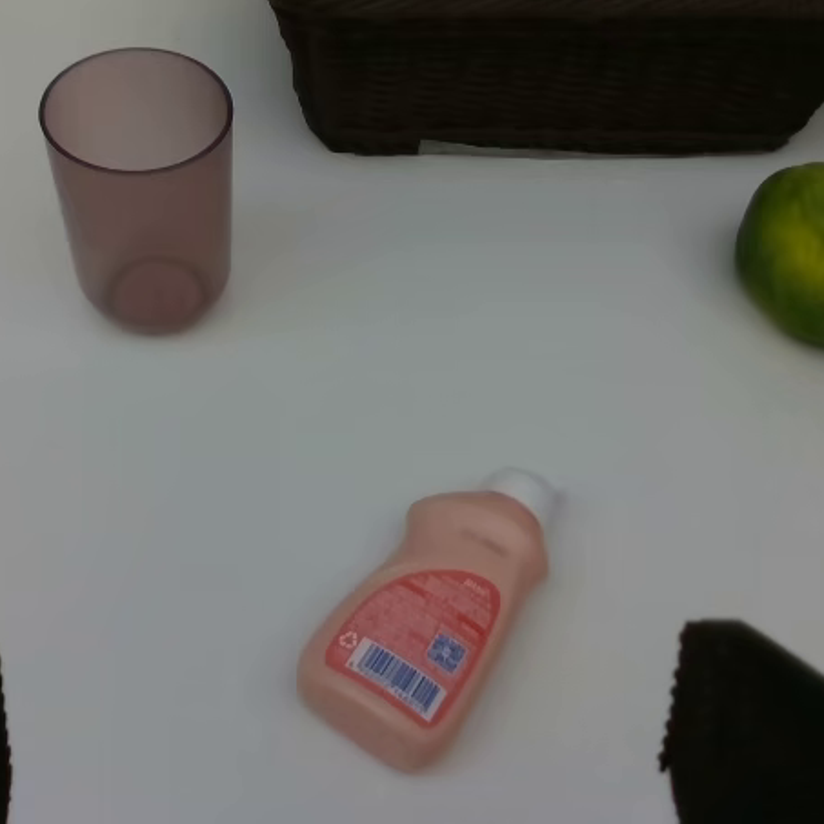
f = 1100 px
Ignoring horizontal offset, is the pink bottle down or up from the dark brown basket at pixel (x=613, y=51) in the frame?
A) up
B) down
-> B
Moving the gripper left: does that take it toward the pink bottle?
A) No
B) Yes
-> A
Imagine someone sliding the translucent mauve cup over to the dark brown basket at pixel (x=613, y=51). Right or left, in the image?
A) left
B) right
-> B
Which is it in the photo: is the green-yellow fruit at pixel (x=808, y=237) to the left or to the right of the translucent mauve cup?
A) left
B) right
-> B
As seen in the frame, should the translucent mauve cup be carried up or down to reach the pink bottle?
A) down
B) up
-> A
